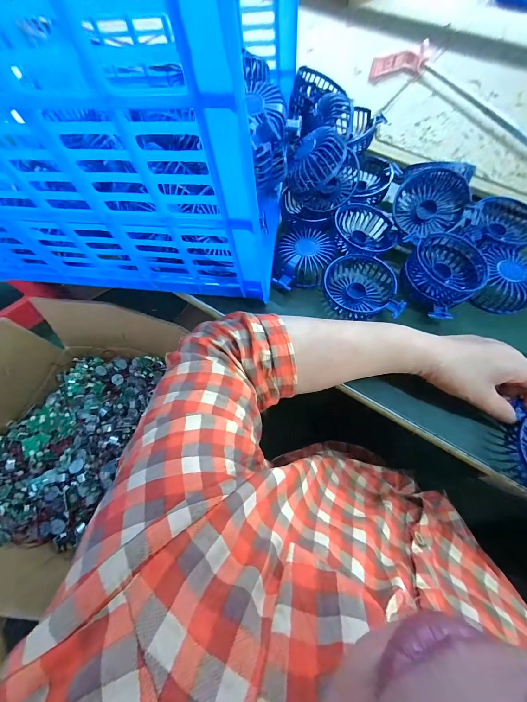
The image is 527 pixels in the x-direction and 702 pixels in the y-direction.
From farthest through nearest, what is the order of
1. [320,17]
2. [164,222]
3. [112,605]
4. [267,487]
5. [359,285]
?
[320,17] → [359,285] → [164,222] → [267,487] → [112,605]

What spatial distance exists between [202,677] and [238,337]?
228 millimetres

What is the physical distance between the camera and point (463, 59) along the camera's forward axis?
1.897 ft

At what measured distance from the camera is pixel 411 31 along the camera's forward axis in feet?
2.073

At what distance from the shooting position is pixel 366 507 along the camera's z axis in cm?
30.1

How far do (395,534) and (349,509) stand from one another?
0.193ft

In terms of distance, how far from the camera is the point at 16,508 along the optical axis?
44.4cm

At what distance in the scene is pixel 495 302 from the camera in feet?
1.189

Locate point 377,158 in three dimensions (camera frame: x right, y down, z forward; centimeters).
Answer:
(18.0, -30.3, 44.5)

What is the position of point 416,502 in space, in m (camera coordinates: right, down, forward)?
(0.181, 0.179, 0.333)

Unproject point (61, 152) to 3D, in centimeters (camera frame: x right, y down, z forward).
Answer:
(-15.6, -15.4, 21.8)

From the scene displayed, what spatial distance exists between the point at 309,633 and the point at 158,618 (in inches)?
2.89

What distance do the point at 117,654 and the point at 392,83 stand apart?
83.0 centimetres

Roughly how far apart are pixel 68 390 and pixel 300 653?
598 mm

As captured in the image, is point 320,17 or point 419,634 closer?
point 419,634

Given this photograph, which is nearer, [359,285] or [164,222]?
[164,222]

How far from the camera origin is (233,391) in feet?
0.850

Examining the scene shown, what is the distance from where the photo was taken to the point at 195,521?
0.150 metres

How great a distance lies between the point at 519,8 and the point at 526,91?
359 millimetres

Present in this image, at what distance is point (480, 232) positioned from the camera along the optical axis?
402mm

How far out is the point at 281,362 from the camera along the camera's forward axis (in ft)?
0.949

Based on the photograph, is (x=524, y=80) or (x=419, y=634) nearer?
(x=419, y=634)

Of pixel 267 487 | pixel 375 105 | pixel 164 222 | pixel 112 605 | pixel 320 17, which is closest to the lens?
pixel 112 605
